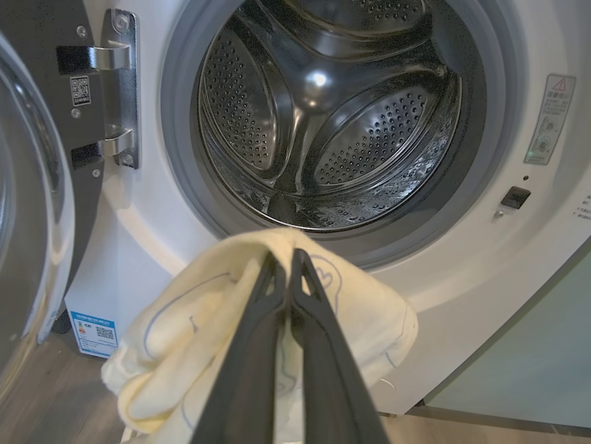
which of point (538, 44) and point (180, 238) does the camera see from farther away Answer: point (180, 238)
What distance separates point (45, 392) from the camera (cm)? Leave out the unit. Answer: 47.8
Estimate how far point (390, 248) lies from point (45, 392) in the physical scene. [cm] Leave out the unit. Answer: 60.1
